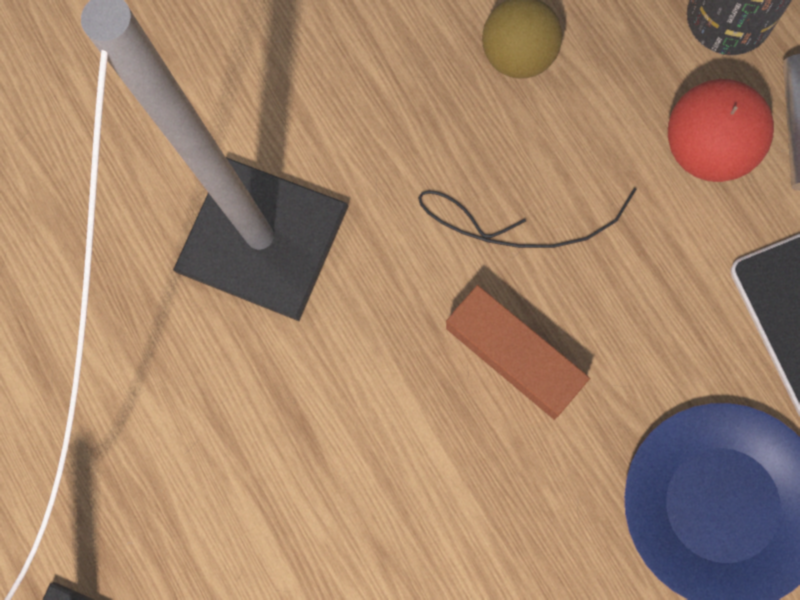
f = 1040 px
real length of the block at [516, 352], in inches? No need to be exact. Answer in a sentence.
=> It's 4 inches long.
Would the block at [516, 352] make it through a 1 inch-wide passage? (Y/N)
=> N
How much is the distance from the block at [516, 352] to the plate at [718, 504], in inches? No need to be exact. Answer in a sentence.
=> I'd say 8 inches.
